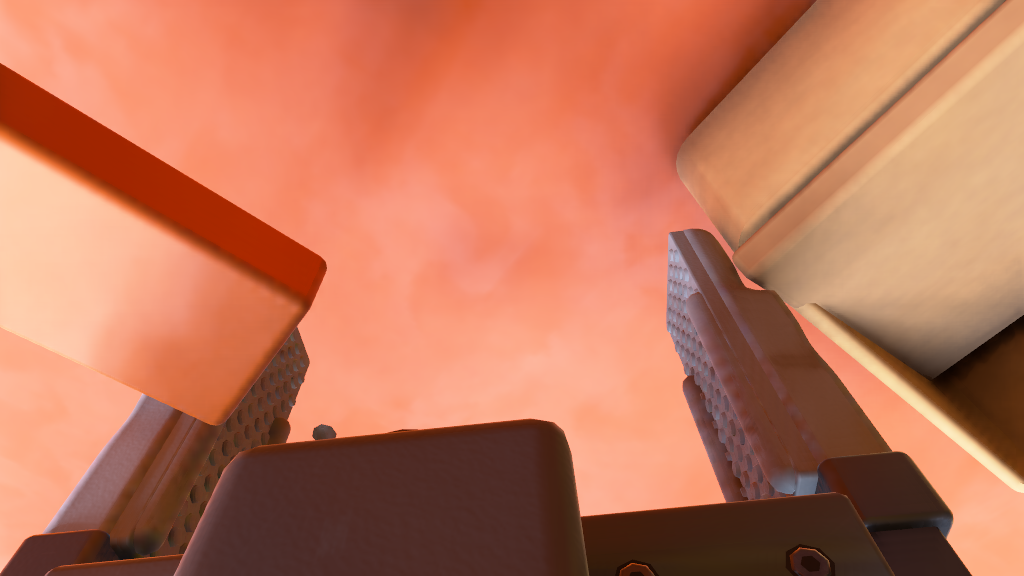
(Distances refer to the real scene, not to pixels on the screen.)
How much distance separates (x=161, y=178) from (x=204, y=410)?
1.39 inches

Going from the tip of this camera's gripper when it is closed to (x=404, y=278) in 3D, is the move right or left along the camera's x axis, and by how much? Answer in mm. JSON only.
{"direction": "left", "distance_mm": 27}

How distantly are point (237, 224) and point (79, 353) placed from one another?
29 mm

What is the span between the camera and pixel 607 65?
170mm

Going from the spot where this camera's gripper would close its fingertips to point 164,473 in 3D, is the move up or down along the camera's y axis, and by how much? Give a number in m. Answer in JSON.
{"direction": "down", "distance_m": 0.027}

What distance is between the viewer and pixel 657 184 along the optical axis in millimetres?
187

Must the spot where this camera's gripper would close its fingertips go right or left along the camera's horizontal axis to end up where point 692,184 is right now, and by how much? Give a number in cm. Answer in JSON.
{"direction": "right", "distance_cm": 5.6}

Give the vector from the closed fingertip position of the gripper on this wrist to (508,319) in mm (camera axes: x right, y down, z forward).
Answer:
(7, 8, 52)

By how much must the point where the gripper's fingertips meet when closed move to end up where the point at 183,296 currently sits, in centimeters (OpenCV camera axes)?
(-3.6, -0.2, -7.4)

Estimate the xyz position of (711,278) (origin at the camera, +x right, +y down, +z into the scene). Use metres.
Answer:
(0.041, -0.002, 0.129)

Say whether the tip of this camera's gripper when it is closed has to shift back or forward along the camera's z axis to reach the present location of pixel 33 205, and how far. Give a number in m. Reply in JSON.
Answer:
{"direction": "back", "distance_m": 0.081}

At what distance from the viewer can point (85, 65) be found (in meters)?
0.17

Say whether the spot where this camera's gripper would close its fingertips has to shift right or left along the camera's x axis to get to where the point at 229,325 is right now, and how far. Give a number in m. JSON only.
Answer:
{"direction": "left", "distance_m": 0.031}

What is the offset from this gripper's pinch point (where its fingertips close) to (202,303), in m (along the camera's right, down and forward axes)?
(-0.034, -0.001, -0.073)

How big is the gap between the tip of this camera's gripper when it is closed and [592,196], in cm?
5.5

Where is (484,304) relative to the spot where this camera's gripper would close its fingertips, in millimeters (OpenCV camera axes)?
(-1, 2, 49)

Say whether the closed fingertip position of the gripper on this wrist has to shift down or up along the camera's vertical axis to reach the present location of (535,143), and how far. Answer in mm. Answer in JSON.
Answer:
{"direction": "up", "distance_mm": 45}

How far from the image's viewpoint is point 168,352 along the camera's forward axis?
0.09 metres

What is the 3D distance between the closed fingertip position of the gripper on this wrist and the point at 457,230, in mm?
42

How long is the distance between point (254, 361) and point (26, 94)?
1.75 inches
